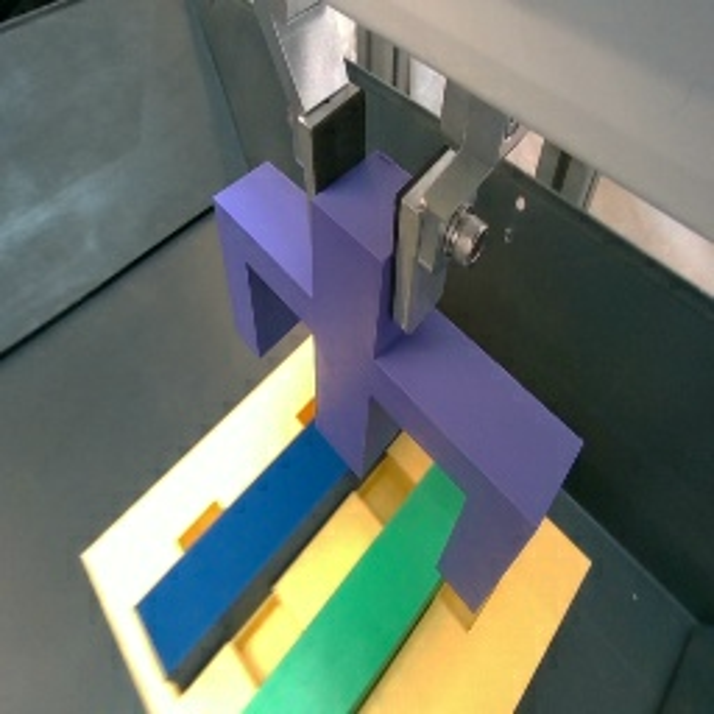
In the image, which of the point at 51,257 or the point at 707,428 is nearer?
the point at 707,428

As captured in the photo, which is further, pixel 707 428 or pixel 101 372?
pixel 101 372

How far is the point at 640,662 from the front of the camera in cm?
28.9

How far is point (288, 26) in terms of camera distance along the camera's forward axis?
0.120m

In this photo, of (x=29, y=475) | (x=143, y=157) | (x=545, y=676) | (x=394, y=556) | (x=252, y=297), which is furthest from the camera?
(x=143, y=157)

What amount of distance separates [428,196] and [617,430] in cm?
26.5

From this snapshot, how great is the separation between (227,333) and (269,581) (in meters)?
0.217

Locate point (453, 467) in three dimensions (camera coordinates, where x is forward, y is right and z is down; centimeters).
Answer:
(14.8, 3.5, 2.8)

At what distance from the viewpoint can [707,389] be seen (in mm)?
258

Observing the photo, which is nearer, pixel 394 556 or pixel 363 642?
pixel 363 642

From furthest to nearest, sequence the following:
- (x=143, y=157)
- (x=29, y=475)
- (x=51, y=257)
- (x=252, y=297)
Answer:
(x=143, y=157) → (x=51, y=257) → (x=29, y=475) → (x=252, y=297)

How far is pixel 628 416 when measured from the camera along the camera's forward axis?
29.7 cm

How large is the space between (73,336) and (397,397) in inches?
15.85

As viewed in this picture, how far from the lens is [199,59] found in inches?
20.07

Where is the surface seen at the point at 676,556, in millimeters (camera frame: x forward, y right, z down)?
(299, 227, 104)

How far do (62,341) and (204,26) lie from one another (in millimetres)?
311

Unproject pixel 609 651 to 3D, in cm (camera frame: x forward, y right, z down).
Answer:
(29.3, 17.7, 15.0)

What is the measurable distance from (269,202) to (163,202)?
0.351 meters

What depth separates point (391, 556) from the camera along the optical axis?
0.246m

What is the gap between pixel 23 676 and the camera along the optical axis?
0.292m

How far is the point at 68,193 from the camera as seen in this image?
0.447 meters

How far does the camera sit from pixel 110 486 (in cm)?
35.5

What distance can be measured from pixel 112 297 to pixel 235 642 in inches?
12.54
